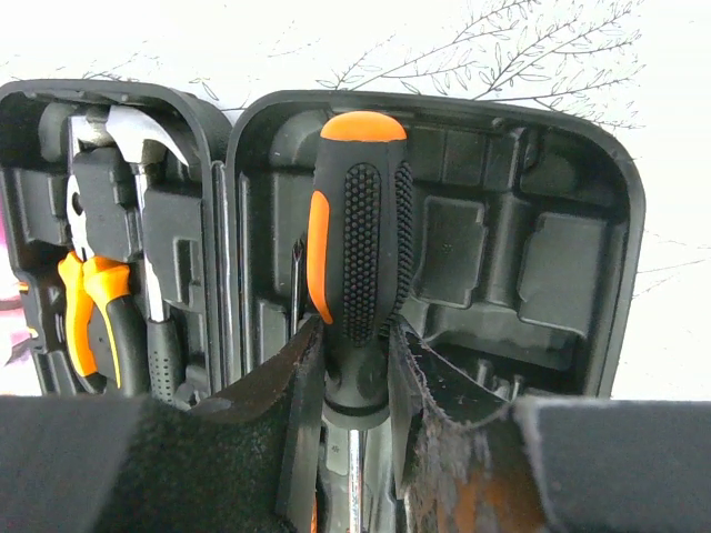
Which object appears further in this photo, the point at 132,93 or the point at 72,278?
the point at 72,278

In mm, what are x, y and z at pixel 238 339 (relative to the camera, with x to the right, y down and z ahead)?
(-55, 31, 197)

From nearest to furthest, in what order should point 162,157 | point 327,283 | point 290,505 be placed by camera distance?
point 290,505 → point 327,283 → point 162,157

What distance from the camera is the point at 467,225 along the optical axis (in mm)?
148

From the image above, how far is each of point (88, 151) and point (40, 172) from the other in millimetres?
35

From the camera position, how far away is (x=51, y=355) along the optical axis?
0.870 feet

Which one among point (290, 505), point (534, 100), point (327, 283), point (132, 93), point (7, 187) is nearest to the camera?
point (290, 505)

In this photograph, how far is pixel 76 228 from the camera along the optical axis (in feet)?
0.758

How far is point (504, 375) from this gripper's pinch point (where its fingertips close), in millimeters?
58

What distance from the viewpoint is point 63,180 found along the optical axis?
22.6 cm

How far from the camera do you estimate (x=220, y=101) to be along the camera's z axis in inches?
7.91

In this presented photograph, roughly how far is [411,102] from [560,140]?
49 mm

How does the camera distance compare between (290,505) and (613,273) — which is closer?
(290,505)

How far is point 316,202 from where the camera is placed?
0.115 m

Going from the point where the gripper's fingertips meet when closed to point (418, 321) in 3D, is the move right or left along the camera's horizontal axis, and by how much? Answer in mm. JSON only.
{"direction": "right", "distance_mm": 24}

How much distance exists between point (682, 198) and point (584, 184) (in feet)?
0.113

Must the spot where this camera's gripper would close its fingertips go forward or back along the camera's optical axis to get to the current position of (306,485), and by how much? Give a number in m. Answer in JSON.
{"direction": "back", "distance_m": 0.056}

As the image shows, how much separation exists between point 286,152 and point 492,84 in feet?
0.278

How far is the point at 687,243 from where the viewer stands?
0.145 meters

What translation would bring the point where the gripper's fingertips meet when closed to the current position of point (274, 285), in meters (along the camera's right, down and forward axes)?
(-0.037, -0.012, 0.045)

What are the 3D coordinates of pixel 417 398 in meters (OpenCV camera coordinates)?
(0.011, 0.023, 0.080)

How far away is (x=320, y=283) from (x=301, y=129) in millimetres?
85

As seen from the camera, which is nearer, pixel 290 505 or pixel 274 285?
pixel 290 505

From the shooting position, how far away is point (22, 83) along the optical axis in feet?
0.654

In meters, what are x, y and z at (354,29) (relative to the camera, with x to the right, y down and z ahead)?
(-0.002, -0.094, 0.168)

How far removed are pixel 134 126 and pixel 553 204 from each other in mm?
176

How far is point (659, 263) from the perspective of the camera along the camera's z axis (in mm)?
150
